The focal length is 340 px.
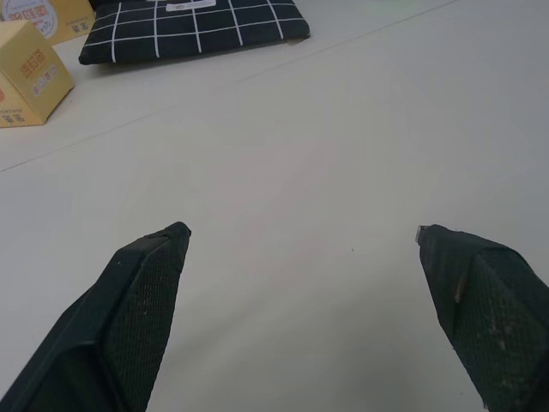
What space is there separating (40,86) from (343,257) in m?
0.281

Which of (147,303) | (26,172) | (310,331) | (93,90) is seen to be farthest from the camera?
(93,90)

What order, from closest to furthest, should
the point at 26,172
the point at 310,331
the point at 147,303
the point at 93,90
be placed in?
the point at 147,303, the point at 310,331, the point at 26,172, the point at 93,90

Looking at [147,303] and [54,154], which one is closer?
[147,303]

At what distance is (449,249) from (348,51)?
0.271 m

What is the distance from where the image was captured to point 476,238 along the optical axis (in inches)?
3.14

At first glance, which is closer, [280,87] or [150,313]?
[150,313]

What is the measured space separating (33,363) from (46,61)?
30.8 cm

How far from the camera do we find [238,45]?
1.066ft

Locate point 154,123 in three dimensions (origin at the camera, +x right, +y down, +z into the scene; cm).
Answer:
(-9.2, -6.6, 26.0)

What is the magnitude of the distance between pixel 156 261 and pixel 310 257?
0.335 feet

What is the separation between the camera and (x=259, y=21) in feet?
1.099

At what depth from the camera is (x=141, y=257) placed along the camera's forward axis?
72 millimetres

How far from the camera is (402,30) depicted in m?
0.322

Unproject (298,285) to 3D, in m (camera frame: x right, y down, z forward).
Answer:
(0.011, 0.035, 0.156)

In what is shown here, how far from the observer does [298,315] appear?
14.4 cm

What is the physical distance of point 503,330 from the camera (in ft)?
0.207

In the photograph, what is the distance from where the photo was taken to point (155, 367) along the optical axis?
0.244 feet

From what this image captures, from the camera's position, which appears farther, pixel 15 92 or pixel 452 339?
pixel 15 92

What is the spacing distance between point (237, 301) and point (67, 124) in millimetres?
223

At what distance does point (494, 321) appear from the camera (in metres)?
0.065

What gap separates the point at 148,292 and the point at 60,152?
0.230m

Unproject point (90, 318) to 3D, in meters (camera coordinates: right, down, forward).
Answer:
(-0.032, 0.019, 0.058)
